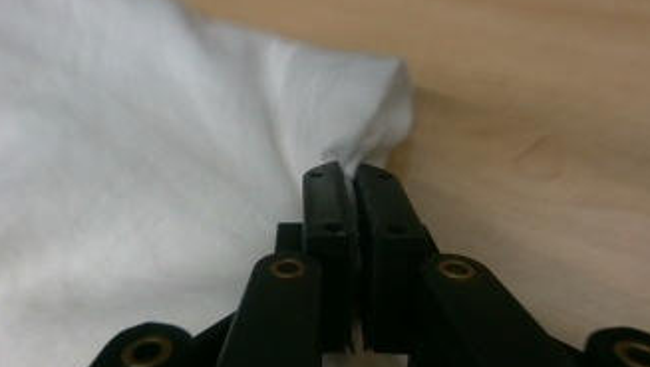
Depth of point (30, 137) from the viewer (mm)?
180
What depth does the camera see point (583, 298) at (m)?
0.122
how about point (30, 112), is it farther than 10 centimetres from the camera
Yes.
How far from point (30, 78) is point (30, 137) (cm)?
3.6
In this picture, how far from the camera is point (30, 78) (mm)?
196
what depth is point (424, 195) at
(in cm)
14.5
